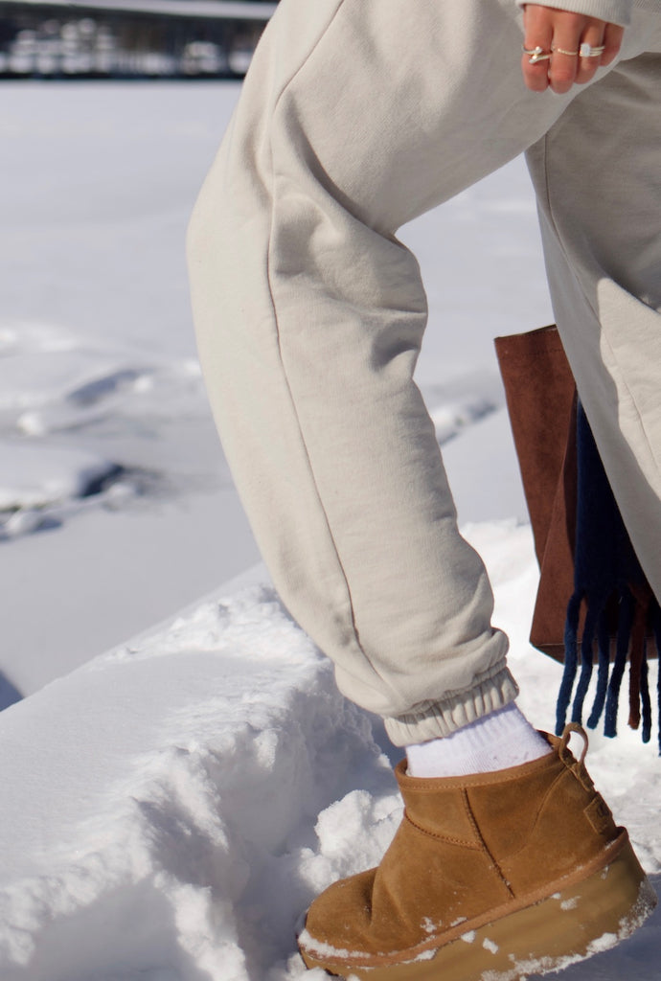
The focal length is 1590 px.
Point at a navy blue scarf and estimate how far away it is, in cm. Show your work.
Pixel: (606, 605)
Edge pixels: (580, 405), (615, 732)
Span in pixels = sqrt((615 - 580)^2 + (732 - 405)^2) = 329 px
Real span: about 30.1 cm
Depth = focal length * real span / span in pixels = 1590 * 30.1 / 329 = 145.5 cm
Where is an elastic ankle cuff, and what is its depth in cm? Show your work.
Pixel: (453, 710)
Edge pixels: (389, 738), (515, 683)
Span in pixels = sqrt((515 - 389)^2 + (738 - 683)^2) = 137 px
Real span: about 10.4 cm
Depth = focal length * real span / span in pixels = 1590 * 10.4 / 137 = 120.7 cm
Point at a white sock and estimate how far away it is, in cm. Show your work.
Pixel: (479, 746)
Edge pixels: (408, 764), (538, 733)
Span in pixels = sqrt((538 - 408)^2 + (764 - 733)^2) = 134 px
Real span: about 10.2 cm
Depth = focal length * real span / span in pixels = 1590 * 10.2 / 134 = 121.0 cm
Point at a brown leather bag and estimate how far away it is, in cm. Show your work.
Pixel: (545, 467)
Edge pixels: (534, 331), (560, 658)
Span in pixels = sqrt((560 - 534)^2 + (658 - 331)^2) = 328 px
Real span: about 32.4 cm
Depth = focal length * real span / span in pixels = 1590 * 32.4 / 328 = 157.1 cm
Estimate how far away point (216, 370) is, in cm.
119.6
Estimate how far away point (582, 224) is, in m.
1.329
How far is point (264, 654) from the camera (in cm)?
162.4
